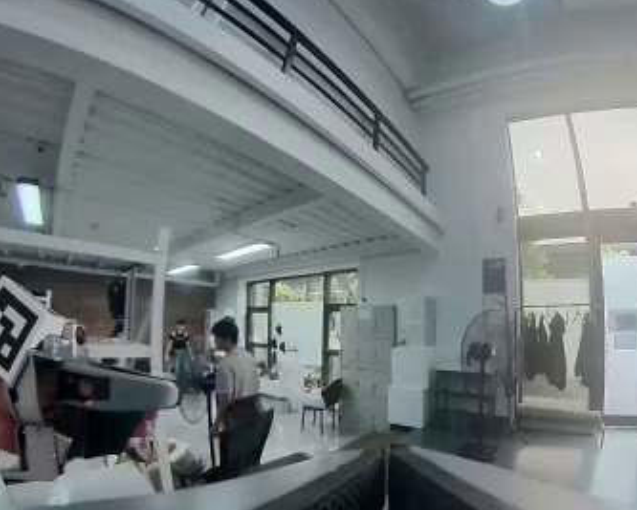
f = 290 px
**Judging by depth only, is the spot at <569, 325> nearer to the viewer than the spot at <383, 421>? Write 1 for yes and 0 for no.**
1

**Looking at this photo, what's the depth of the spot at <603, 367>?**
about 7.0 ft

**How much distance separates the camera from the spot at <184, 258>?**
about 17.2 ft

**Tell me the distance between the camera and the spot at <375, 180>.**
about 8.9 ft

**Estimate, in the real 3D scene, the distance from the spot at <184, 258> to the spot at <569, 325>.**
about 19.8 ft

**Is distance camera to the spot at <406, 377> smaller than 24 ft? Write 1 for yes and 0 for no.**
1

